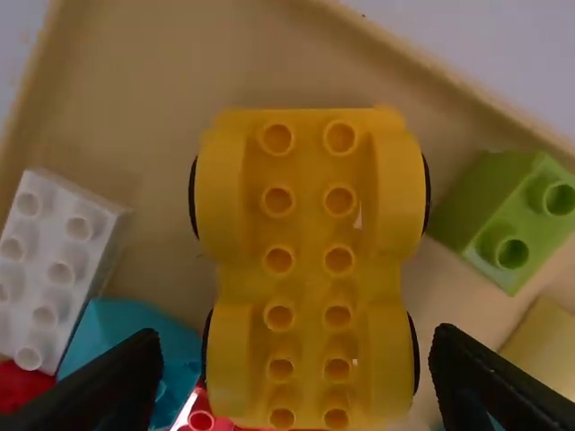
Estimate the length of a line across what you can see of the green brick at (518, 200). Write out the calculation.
True size ≈ 3.4 cm
Edge pixels: (472, 262), (551, 158)
Size in pixels = √((551 − 472)² + (262 − 158)²) = 131 px
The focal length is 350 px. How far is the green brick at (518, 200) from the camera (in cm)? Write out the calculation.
Depth = focal length × true size / size in pixels = 350 × 3.4 / 131 = 9.1 cm
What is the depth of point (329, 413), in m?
0.08
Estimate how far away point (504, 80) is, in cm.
11.5
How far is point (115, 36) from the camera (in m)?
0.12
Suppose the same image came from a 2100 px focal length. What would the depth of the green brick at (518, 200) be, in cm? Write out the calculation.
Depth = focal length × true size / size in pixels = 2100 × 3.4 / 131 = 54.5 cm
